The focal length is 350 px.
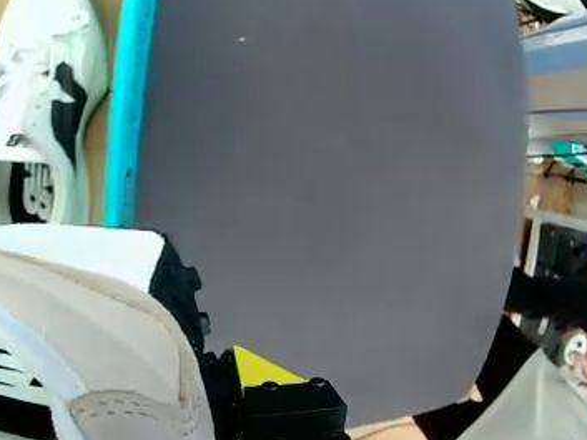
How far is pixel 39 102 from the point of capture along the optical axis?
8.01 inches

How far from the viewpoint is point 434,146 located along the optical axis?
458 mm

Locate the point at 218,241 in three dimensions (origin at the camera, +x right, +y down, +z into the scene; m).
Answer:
(-0.080, 0.023, 0.371)

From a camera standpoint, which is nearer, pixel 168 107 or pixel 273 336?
pixel 168 107

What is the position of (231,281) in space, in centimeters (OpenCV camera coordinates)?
(-6.7, 6.9, 38.4)

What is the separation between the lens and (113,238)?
0.104 meters

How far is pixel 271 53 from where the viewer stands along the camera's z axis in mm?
358

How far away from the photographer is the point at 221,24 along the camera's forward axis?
0.334m

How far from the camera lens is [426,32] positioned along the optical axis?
431 millimetres

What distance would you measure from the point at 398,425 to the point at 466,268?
5.279ft

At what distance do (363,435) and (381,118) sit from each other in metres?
1.746

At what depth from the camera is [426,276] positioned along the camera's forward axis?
0.489 m

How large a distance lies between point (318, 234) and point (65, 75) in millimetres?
313

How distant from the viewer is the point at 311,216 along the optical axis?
1.329ft

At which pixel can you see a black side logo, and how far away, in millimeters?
(67,120), 234 millimeters

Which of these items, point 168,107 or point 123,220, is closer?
point 123,220

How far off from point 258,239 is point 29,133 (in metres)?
0.257
